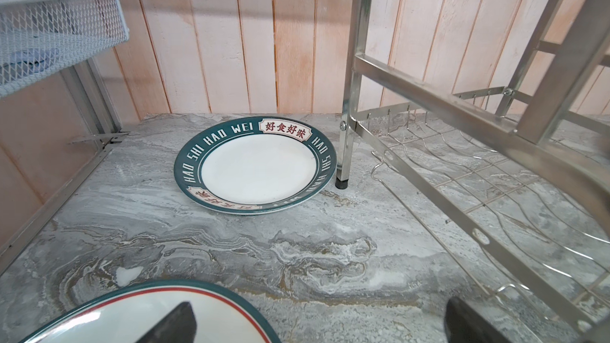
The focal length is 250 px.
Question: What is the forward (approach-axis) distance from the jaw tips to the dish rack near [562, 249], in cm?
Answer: approx. 13.6 centimeters

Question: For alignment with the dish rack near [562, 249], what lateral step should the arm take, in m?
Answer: right: 0.254 meters

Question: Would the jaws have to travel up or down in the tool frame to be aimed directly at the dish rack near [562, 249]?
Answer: down

